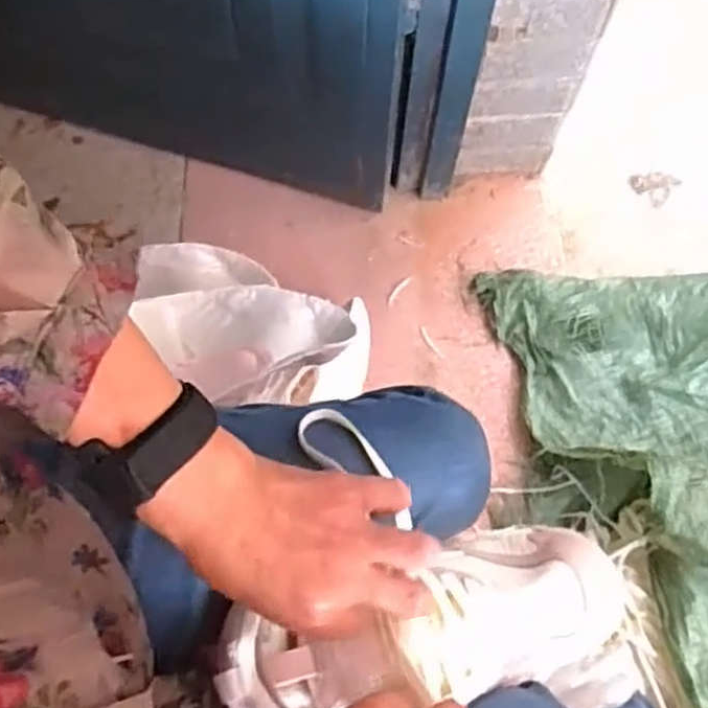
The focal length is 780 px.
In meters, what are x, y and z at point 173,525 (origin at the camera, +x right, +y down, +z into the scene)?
(-0.082, 0.077, 0.355)

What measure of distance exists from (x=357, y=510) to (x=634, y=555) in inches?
22.05

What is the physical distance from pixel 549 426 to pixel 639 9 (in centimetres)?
72.8

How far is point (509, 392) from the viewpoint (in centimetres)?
96.7

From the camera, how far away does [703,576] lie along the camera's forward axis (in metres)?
0.805

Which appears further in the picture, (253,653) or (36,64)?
(36,64)

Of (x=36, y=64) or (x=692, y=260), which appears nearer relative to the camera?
(x=36, y=64)

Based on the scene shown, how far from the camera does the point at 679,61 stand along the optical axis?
119.5 cm

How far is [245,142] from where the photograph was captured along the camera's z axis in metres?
1.016

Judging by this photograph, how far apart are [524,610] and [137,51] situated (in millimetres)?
779

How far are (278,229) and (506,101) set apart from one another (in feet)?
1.102

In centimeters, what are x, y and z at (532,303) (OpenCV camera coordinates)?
(22.1, -6.2, 95.6)

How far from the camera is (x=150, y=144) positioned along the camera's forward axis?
1068 mm

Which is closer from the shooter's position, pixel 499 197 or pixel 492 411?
pixel 492 411

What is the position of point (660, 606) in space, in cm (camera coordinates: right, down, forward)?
(30.8, 25.3, 79.0)

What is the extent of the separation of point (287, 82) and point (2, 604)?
2.393 feet

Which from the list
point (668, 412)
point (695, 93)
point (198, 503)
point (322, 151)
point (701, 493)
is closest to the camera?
point (198, 503)

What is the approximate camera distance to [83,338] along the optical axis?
0.315 m

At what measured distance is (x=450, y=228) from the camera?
3.410 ft

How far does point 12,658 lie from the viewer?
0.321 meters

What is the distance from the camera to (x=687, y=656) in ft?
2.435

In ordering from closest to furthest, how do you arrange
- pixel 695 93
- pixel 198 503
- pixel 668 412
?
pixel 198 503, pixel 668 412, pixel 695 93

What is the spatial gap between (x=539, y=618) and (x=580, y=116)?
2.829 feet
